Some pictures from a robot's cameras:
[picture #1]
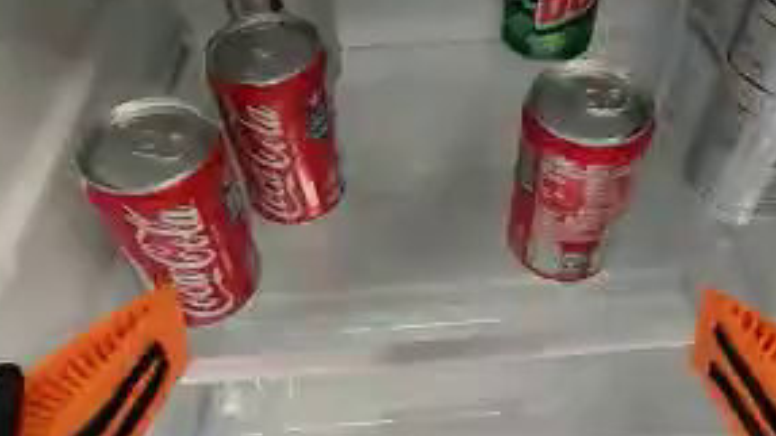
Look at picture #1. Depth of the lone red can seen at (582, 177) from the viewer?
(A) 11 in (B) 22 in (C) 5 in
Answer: A
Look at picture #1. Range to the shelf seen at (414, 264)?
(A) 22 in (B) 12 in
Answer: A
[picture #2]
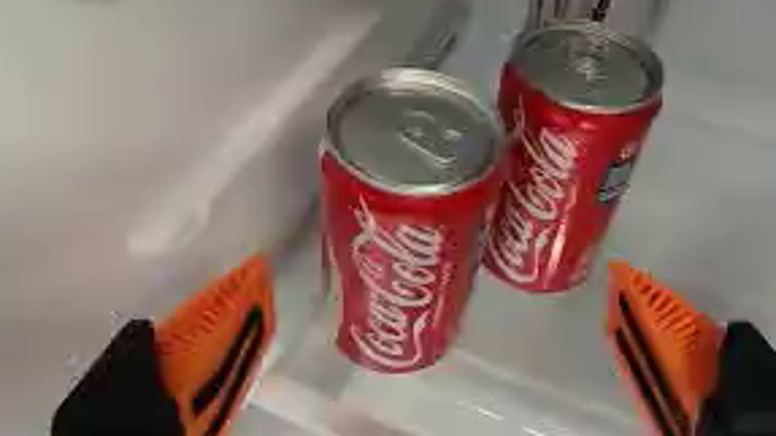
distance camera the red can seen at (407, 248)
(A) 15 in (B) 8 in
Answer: B
